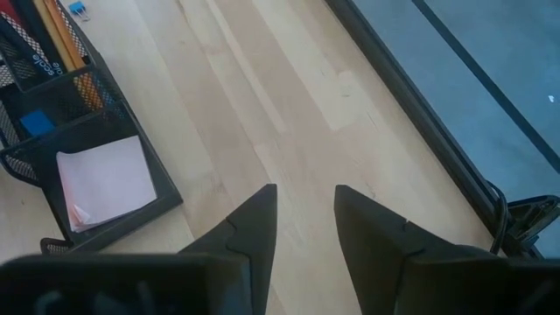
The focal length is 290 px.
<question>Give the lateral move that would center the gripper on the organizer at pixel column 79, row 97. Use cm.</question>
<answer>19 centimetres to the left, more or less.</answer>
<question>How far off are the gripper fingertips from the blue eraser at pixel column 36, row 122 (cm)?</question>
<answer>29 centimetres in a straight line.</answer>
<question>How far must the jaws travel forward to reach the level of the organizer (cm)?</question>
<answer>Still 15 centimetres.</answer>
